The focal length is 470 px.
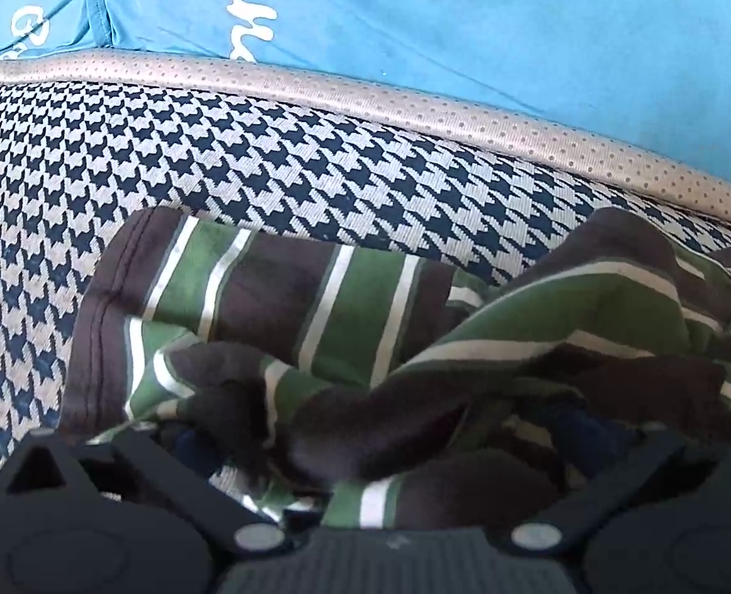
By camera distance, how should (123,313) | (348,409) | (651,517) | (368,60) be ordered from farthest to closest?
1. (368,60)
2. (123,313)
3. (348,409)
4. (651,517)

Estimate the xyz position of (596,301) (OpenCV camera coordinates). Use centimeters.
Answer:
(8.2, 0.2, 15.4)

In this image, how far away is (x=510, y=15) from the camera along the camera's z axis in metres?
0.247

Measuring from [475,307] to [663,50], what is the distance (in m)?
0.221

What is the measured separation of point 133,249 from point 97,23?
0.875 feet

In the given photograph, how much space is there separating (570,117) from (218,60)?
251 mm

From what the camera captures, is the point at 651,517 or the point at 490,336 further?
the point at 490,336

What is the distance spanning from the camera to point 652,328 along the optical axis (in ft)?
0.525

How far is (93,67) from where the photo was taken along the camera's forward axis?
313 mm

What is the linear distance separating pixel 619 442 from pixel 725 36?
293 millimetres

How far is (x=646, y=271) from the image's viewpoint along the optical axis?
16.1cm

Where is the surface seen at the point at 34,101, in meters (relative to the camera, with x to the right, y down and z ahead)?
(-0.292, -0.166, 0.308)

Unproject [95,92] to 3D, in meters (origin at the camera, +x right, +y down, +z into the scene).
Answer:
(-0.223, -0.164, 0.311)

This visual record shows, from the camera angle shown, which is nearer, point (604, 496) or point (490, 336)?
point (604, 496)

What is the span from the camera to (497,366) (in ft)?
0.453

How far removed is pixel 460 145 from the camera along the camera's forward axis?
277mm

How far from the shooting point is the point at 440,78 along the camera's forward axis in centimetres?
28.4

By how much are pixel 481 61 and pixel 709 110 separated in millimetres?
162

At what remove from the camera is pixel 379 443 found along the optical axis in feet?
0.407

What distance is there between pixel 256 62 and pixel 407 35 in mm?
109

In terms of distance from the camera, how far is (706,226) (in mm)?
246

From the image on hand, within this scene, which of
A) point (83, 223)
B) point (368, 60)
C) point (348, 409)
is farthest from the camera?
point (368, 60)
